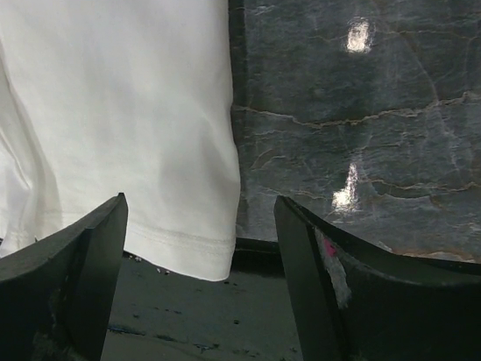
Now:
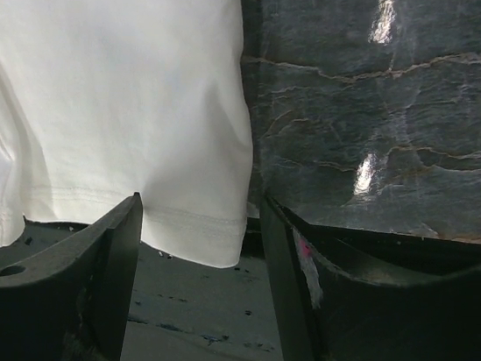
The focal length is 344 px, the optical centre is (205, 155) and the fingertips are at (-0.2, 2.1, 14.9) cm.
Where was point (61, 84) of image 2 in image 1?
[77, 124]
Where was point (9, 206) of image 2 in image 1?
[26, 229]
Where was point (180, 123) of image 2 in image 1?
[180, 159]
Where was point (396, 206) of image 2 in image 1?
[358, 227]
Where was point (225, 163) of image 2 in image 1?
[217, 191]
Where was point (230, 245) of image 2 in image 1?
[222, 262]
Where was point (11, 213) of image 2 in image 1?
[28, 235]
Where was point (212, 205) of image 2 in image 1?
[206, 227]
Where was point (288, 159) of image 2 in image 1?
[270, 189]
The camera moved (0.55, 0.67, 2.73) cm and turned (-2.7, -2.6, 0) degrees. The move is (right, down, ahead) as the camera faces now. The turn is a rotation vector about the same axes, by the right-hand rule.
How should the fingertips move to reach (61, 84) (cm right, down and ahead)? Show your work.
Match in image 1: (77, 124)
Lens distortion: small
Without the rotation = (77, 124) rotated by (2.7, 2.6, 0) degrees = (94, 108)
Disparity in x = 94 - 61 = 33 px
Pixels from centre = 94 - 205 = -111 px
Depth = (focal length * move right - pixels from centre * move ahead) / disparity = (344 * 0.55 - (-111) * 2.73) / 33 = (189.2 - (-303.03)) / 33 = 492.23 / 33 = 14.9 cm
Right of the camera = (x - centre x) * depth / focal length = (61 - 205) * 14.9 / 344 = -6.2 cm
Down from the camera = (y - centre y) * depth / focal length = (84 - 155) * 14.9 / 344 = -3.1 cm
From the fingertips = (right, down, depth) - fingertips = (-6.2, -3.1, 14.9) - (-0.2, 2.1, 14.9) = (-6.0, -5.2, 0.0) cm
Between the fingers? no
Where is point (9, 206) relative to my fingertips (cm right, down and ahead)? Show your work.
Match in image 1: (26, 229)
Lens distortion: small
Without the rotation = (26, 229) rotated by (2.7, 2.6, 0) degrees = (47, 211)
Disparity in x = 47 - 9 = 38 px
Pixels from centre = 47 - 205 = -158 px
Depth = (focal length * move right - pixels from centre * move ahead) / disparity = (344 * 0.55 - (-158) * 2.73) / 38 = (189.2 - (-431.34)) / 38 = 620.54 / 38 = 16.3 cm
Right of the camera = (x - centre x) * depth / focal length = (9 - 205) * 16.3 / 344 = -9.3 cm
Down from the camera = (y - centre y) * depth / focal length = (206 - 155) * 16.3 / 344 = 2.4 cm
From the fingertips = (right, down, depth) - fingertips = (-9.3, 2.4, 16.3) - (-0.2, 2.1, 14.9) = (-9.1, 0.3, 1.4) cm
Between the fingers? no
